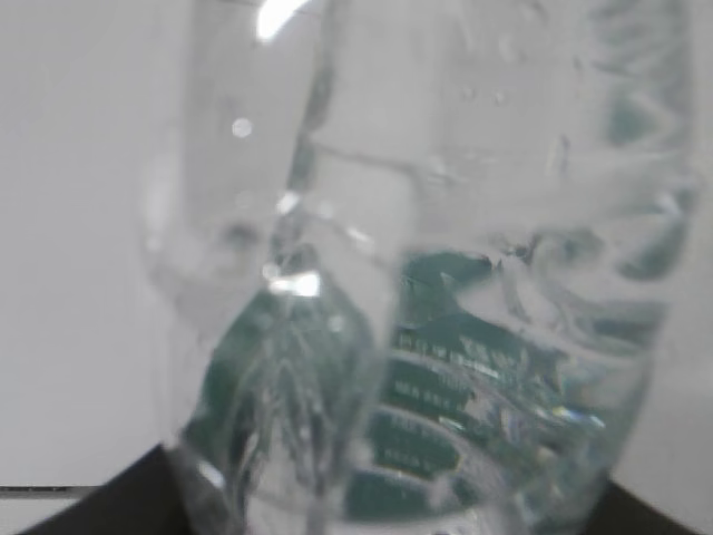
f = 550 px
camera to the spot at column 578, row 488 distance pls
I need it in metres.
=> Around 0.076 metres.
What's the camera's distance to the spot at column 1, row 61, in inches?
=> The camera is 11.8 inches from the spot at column 1, row 61.
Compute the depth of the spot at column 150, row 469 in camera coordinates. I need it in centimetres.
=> I'd say 7.8 centimetres.
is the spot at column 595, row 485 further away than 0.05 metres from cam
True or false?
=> true
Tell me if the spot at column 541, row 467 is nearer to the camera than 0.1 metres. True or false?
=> true
